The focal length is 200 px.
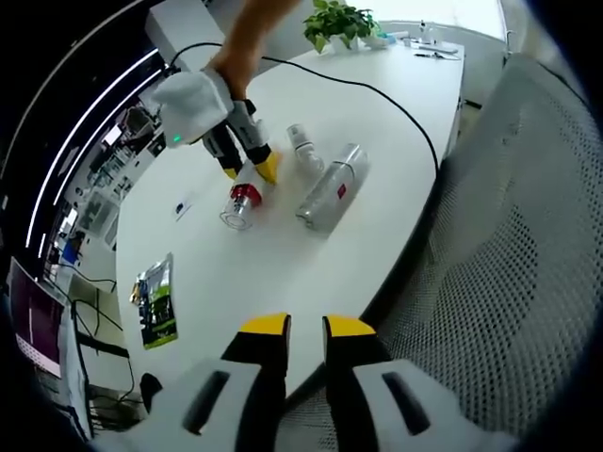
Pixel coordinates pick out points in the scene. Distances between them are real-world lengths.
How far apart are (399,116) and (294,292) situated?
0.333m

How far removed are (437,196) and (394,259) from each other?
102 mm

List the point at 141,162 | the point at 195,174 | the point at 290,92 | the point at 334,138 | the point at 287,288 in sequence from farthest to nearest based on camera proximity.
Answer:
the point at 141,162, the point at 290,92, the point at 195,174, the point at 334,138, the point at 287,288

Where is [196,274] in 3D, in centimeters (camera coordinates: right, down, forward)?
(-15.7, 6.9, 25.1)

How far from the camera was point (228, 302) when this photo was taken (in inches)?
8.26

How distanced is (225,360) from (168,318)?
25.3 cm

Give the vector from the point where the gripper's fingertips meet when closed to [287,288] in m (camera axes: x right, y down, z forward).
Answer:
(-0.015, 0.013, 0.073)

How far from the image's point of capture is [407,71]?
41.1 centimetres

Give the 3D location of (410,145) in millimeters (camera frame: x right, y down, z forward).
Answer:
(153, -118, 243)

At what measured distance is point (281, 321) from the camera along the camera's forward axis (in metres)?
0.097

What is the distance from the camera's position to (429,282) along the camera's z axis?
0.502 feet

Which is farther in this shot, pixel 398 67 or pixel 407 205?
pixel 398 67

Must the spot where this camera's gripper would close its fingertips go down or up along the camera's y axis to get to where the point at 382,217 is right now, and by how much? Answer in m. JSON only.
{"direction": "up", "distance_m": 0.060}

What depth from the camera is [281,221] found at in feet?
0.807

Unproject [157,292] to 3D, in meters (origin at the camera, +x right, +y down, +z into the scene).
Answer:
(-0.252, 0.113, 0.258)

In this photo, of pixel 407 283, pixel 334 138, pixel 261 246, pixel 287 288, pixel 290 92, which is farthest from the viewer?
pixel 290 92

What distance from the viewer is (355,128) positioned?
30.2 cm

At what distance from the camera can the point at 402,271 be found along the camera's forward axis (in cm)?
17.5

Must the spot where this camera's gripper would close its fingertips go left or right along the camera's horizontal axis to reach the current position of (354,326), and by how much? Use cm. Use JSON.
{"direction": "right", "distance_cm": 2.9}

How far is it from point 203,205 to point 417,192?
0.343 meters

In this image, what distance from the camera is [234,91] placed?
175mm

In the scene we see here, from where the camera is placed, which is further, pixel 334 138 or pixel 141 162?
pixel 141 162

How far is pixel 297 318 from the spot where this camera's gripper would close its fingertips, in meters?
0.065

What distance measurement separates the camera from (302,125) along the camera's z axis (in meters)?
0.362

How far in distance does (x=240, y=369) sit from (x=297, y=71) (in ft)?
3.278

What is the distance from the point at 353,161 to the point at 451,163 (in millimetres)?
139

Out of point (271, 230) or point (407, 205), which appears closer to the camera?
point (407, 205)
